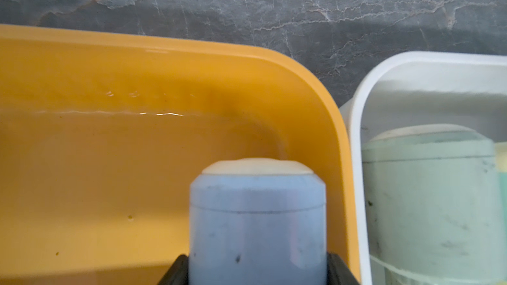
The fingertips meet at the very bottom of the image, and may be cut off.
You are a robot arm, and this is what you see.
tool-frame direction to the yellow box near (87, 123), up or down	up
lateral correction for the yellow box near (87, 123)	left
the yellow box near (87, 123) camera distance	15 cm
